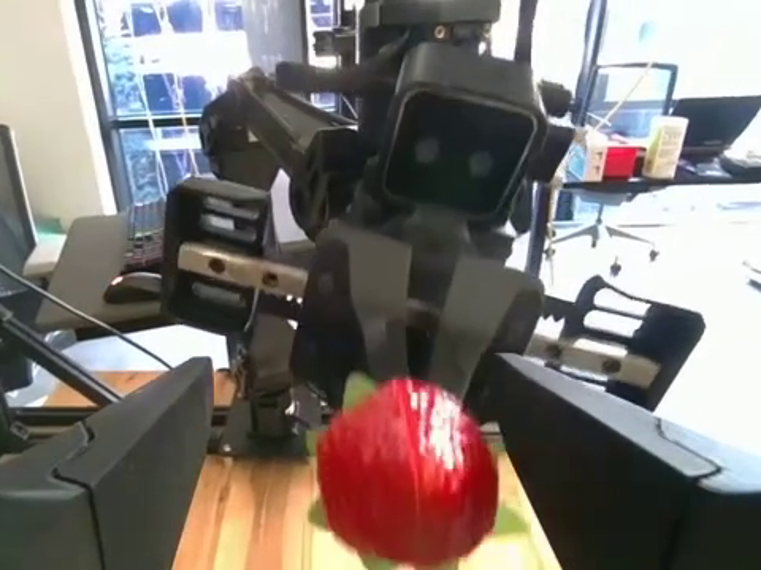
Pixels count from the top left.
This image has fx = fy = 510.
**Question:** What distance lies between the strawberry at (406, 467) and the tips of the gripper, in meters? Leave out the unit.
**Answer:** 0.028

